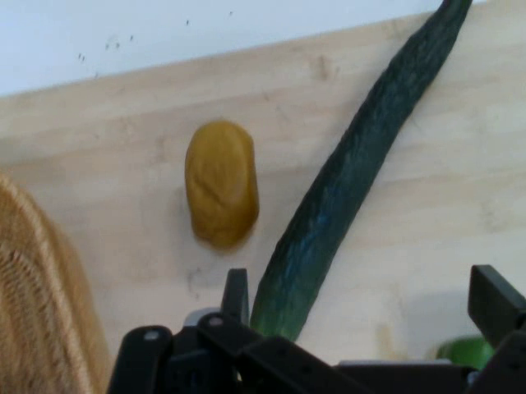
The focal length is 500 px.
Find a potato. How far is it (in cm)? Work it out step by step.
Position in the image: (220, 185)
Opposite edges: (215, 121), (227, 249)
Size in pixels = sqrt((227 - 215)^2 + (249 - 121)^2) = 129 px
Real size: about 9.2 cm
Depth = focal length * real size / size in pixels = 500 * 9.2 / 129 = 35.7 cm
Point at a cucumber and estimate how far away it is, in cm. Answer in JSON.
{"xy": [349, 176], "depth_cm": 33.9}
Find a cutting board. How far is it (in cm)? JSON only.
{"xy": [460, 238], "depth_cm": 35.4}
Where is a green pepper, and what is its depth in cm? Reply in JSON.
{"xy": [460, 350], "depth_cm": 28.4}
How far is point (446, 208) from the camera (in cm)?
36.3
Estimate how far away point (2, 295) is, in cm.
39.2
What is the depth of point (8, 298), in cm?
39.1
